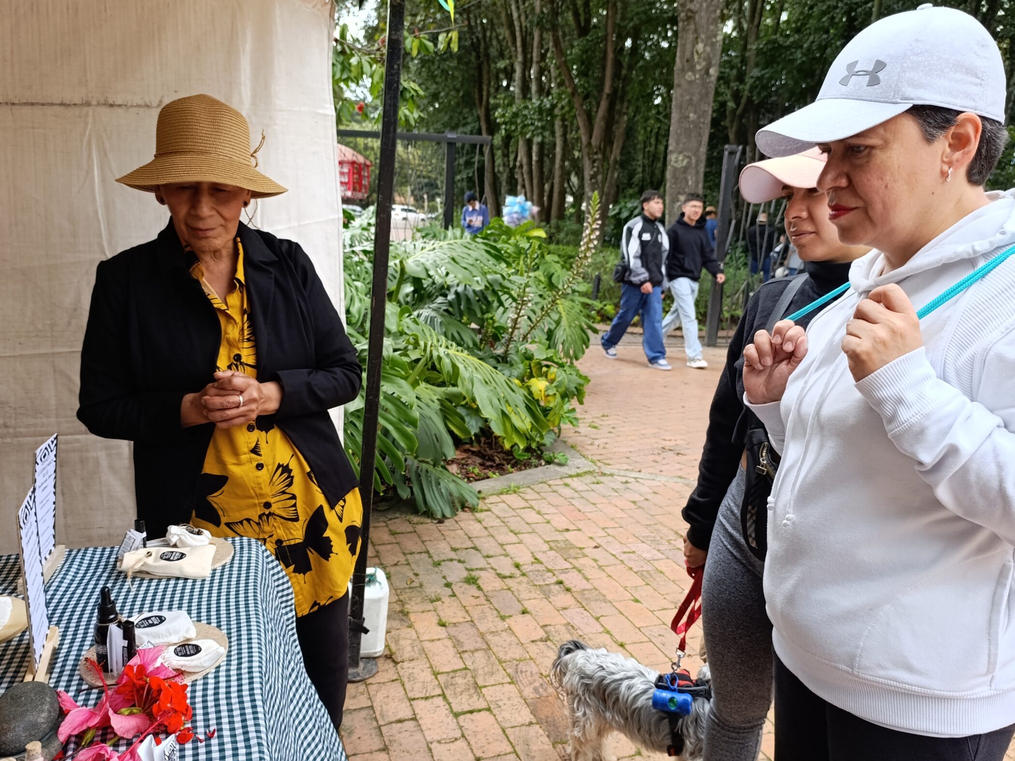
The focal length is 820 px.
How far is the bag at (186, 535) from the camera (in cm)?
132.5
